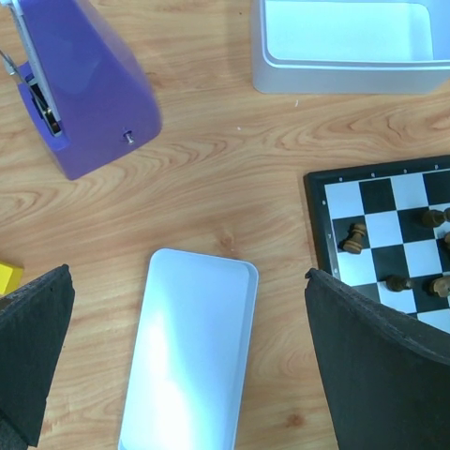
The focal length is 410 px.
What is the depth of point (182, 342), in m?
0.37
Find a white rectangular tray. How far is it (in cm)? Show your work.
Position in the image: (201, 291)
Edges: (135, 348), (244, 365)
Size in the image = √((244 - 135)² + (365 - 348)²) = 110 px
Real size ≈ 10.0 cm
Depth = focal length × real size / size in the image = 410 × 10.0 / 110 = 37.3 cm
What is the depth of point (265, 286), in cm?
38.2
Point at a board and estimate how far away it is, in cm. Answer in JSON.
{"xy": [380, 196], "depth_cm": 37.9}
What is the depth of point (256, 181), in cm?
39.4
